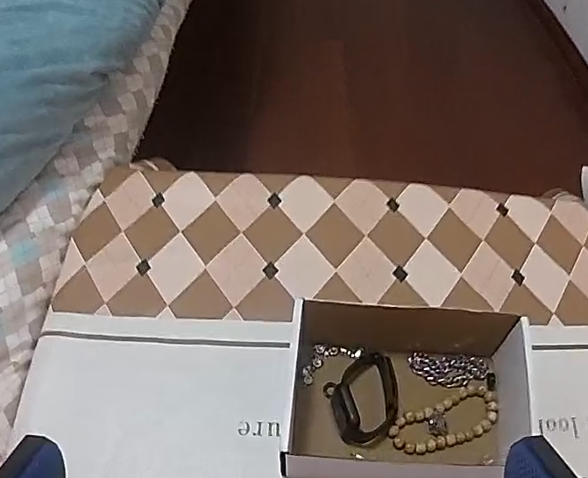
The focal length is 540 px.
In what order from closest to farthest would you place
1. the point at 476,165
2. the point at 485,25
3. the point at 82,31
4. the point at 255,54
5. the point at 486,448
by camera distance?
the point at 486,448 < the point at 82,31 < the point at 476,165 < the point at 255,54 < the point at 485,25

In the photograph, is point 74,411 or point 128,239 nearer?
point 74,411

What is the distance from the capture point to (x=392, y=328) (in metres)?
0.421

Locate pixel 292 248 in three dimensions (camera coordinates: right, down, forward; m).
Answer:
(-0.002, 0.009, 0.516)

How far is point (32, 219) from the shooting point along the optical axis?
1.676 feet

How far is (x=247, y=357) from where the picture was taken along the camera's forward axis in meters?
0.448

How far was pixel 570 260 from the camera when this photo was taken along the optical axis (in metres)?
0.512

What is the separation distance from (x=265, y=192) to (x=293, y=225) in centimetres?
5.2

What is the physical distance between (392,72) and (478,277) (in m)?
1.086

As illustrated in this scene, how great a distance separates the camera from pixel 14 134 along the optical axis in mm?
468

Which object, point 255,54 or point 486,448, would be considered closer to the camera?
point 486,448

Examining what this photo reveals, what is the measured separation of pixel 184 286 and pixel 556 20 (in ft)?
5.496

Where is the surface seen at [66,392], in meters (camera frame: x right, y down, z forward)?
(-0.197, 0.130, 0.422)

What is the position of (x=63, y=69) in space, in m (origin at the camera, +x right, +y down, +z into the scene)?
(-0.241, -0.183, 0.513)

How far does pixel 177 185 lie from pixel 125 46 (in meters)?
0.200

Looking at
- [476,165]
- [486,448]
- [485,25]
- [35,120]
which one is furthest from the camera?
[485,25]

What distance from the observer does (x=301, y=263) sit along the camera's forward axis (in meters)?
0.506

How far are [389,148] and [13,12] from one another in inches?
36.68

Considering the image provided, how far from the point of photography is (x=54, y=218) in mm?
526

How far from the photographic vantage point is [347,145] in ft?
4.155

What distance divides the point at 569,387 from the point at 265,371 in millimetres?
274

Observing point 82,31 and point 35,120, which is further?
point 82,31

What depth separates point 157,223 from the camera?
1.752 ft
